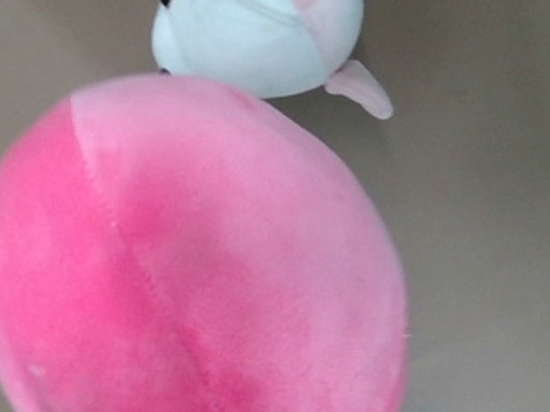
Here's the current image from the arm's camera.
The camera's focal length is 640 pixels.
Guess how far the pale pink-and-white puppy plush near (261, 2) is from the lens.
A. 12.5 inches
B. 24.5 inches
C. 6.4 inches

A

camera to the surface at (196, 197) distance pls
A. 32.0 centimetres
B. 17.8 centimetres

B

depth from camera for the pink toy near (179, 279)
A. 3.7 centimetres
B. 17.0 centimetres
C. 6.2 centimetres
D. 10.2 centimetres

B

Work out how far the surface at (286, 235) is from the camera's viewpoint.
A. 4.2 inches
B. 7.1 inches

B

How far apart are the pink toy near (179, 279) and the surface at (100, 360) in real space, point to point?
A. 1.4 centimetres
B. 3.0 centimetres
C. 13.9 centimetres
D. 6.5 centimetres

B

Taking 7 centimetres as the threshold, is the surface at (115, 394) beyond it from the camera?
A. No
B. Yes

B

